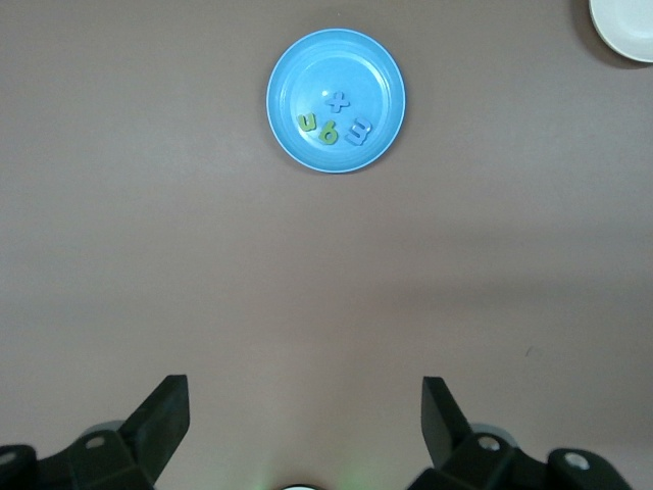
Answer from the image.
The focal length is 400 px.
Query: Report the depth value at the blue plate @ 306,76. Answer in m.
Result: 0.578 m
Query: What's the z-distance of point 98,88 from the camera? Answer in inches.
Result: 23.4 in
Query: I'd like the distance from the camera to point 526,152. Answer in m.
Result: 0.593 m
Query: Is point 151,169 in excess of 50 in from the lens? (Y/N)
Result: N
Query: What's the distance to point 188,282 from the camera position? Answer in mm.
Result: 640 mm
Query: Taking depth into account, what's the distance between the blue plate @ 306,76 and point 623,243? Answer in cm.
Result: 55.1 cm
